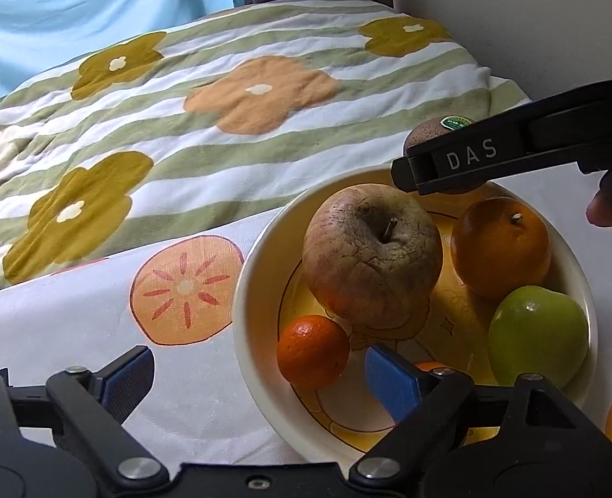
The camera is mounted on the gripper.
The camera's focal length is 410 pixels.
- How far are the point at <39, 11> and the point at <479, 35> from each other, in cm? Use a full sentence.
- The direct distance between the point at <39, 11> and the point at <479, 35> works out to 138.1 cm.
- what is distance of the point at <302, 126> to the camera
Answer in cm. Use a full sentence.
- The depth of the point at <302, 126> is 64.9 cm.
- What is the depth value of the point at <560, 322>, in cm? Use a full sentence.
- The distance between the lens and the point at <560, 322> is 15.6 cm.
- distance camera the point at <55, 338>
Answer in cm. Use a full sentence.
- From where the picture was taken, the point at <55, 338> is about 23.3 cm away.
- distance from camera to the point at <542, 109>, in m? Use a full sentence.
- The z-distance from the camera to the point at <542, 109> is 0.094 m.
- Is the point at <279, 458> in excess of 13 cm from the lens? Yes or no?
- yes
